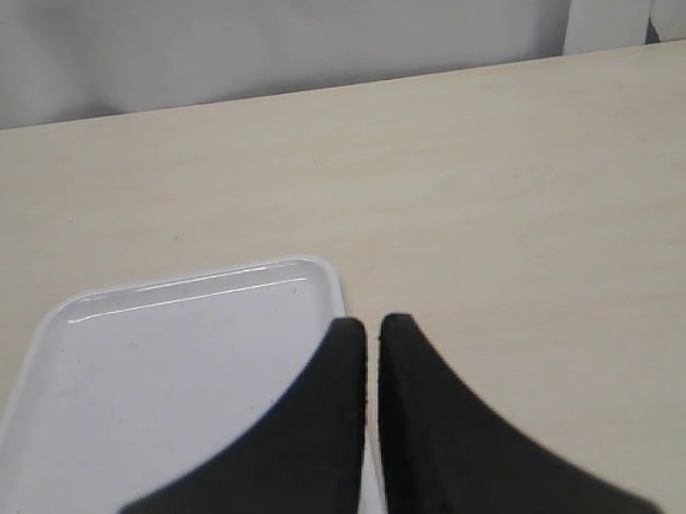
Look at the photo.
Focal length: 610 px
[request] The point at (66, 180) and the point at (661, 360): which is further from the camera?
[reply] The point at (66, 180)
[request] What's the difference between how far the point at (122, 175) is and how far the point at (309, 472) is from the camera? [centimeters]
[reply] 49.8 centimetres
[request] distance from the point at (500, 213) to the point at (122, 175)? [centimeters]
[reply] 34.2 centimetres
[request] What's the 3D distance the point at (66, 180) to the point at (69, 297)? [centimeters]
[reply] 19.7 centimetres
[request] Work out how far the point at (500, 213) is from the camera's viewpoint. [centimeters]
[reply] 45.4 centimetres
